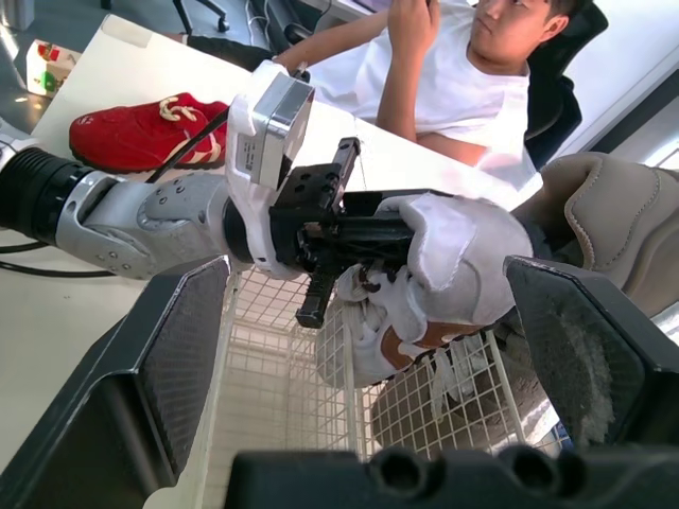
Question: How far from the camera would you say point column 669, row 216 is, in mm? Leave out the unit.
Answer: 167

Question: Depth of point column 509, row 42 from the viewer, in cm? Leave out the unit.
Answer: 83.3

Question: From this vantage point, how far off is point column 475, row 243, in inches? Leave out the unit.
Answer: 6.6

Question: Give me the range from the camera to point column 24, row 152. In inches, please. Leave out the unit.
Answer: 10.1

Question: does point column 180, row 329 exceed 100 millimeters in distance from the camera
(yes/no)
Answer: No.

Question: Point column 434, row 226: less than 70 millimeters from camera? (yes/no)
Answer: No.

